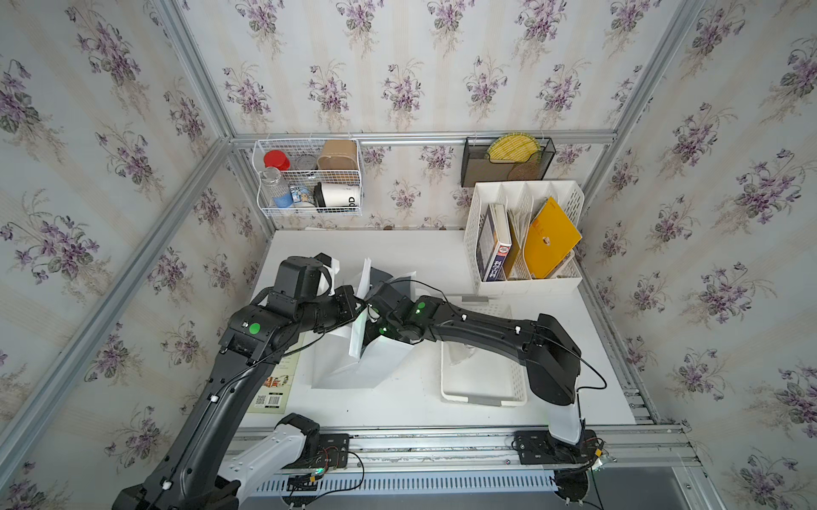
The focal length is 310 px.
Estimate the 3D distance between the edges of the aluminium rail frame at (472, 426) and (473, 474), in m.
0.098
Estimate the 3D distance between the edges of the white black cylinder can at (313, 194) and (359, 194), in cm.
13.7
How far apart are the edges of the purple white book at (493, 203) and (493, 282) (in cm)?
24.2
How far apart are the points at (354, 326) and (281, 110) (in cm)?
69.6
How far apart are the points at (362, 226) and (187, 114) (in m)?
0.642
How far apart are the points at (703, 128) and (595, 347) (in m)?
0.627
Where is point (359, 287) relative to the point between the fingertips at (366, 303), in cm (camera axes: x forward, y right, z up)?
0.5, -1.5, 3.3
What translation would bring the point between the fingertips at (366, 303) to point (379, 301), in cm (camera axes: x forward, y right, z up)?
-3.4, 3.3, 0.9
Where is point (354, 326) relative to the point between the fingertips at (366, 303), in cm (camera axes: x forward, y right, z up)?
-5.4, -1.5, -3.7
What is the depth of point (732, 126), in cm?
67.8
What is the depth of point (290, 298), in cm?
46.7
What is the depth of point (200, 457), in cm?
37.0
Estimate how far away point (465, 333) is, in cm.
54.6
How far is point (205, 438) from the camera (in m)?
0.376
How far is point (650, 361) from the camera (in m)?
0.883
